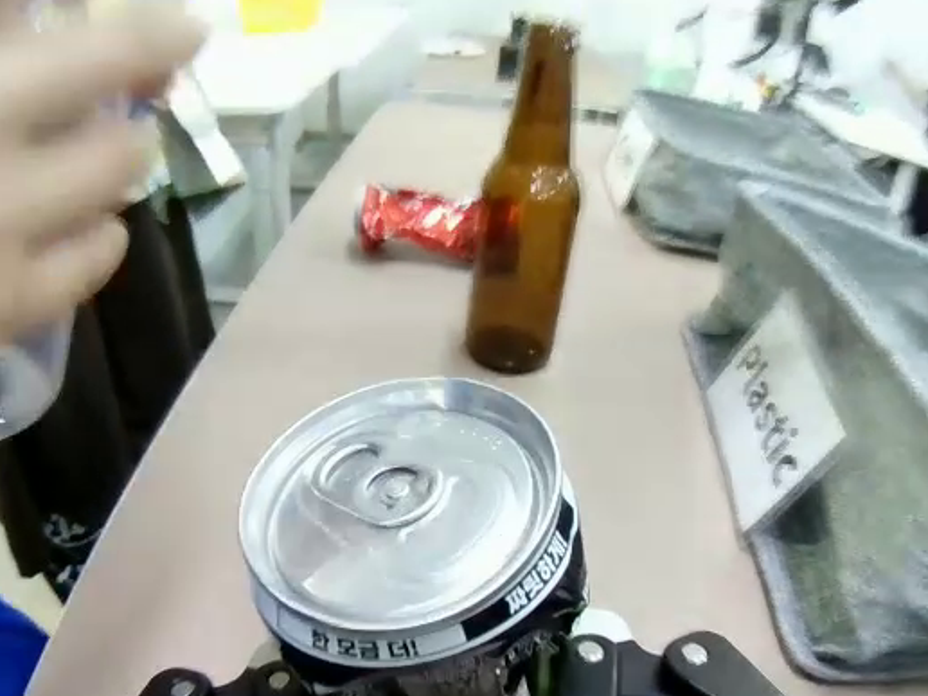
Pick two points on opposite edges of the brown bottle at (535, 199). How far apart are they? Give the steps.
Physical span ≈ 4.9 cm
Edges: (483, 193), (578, 204)
Apparent span = √((578 - 483)² + (204 - 193)²) = 96 px
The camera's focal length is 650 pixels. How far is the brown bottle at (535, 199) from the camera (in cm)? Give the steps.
Depth = focal length × physical span / apparent span = 650 × 4.9 / 96 = 33.2 cm
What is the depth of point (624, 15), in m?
2.54
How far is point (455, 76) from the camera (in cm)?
162.0
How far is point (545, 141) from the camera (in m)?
0.30
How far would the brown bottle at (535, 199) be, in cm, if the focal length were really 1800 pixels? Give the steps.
Depth = focal length × physical span / apparent span = 1800 × 4.9 / 96 = 91.9 cm
